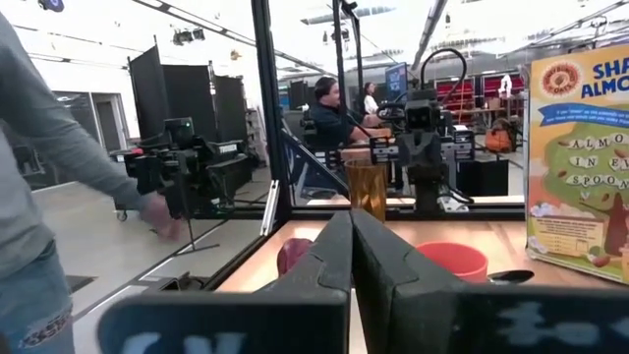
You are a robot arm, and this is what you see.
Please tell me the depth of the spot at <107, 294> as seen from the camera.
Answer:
235.3 centimeters
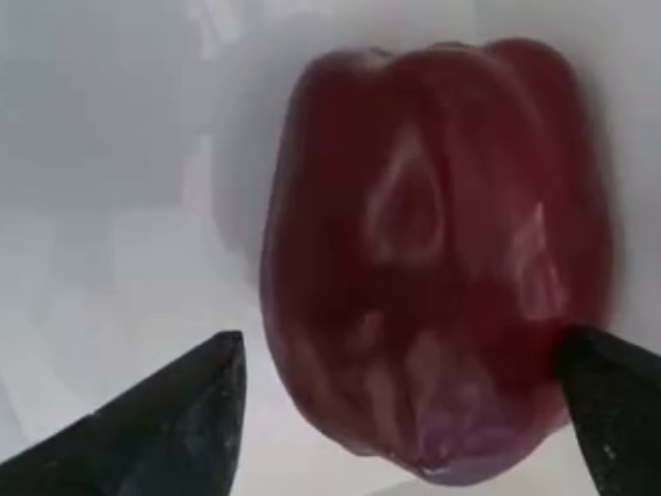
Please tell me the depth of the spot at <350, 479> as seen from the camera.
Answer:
19.4 centimeters
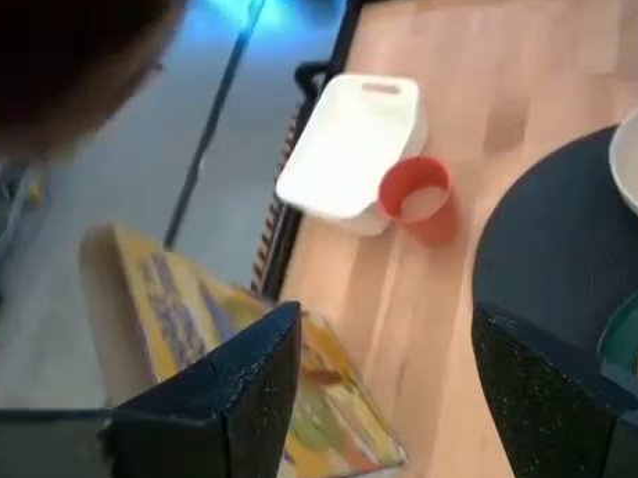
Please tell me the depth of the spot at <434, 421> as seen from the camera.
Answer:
46.6 centimeters
